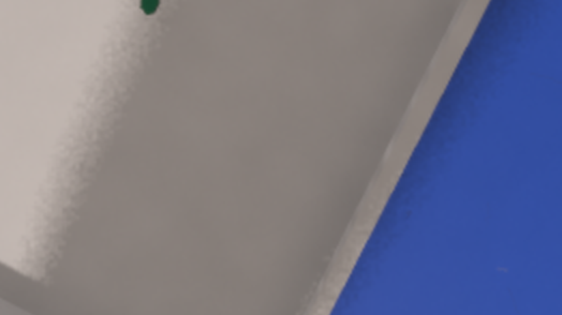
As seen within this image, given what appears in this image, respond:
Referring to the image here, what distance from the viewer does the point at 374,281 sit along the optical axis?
0.782ft

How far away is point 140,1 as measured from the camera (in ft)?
0.746

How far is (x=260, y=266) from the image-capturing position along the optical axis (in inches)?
9.40

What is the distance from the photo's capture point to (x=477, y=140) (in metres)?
0.226

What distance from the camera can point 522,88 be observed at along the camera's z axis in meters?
0.221

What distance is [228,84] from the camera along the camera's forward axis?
0.229 meters

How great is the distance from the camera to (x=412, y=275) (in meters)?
0.236
